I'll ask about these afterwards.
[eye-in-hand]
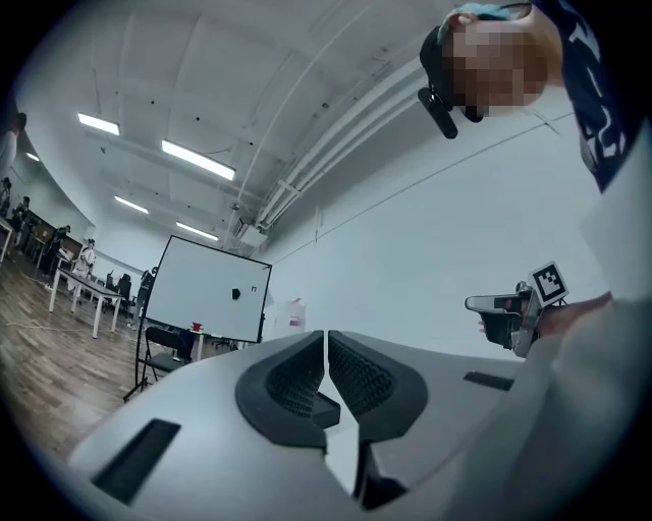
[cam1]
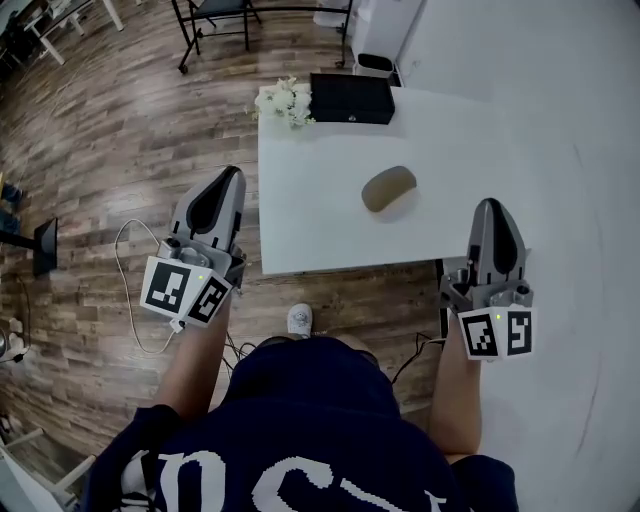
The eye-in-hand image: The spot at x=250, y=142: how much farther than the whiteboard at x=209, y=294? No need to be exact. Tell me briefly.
0.8 m more distance.
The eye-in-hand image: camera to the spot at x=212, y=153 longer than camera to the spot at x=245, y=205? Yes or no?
No.
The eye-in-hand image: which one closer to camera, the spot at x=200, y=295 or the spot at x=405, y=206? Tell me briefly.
The spot at x=405, y=206 is closer.
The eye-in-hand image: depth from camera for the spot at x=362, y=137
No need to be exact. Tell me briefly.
The depth is 1.3 m.
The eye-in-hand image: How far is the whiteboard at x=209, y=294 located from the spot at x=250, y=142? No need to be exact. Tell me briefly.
I get 2.5 m.
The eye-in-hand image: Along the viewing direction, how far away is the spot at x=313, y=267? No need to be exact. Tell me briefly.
It's 1.9 m away.
